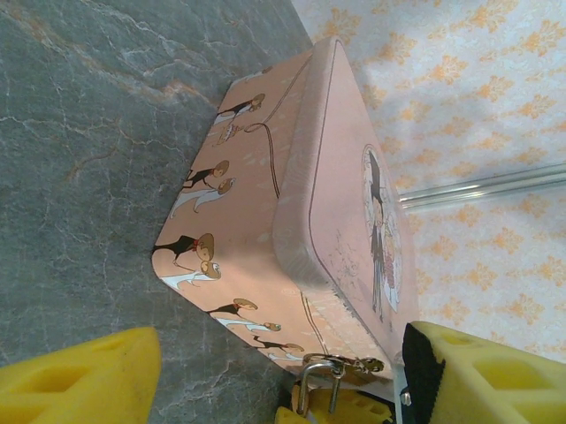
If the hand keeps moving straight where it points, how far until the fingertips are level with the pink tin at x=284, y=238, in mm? 38 mm
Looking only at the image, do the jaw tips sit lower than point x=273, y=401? no
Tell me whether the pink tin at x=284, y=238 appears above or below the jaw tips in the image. above
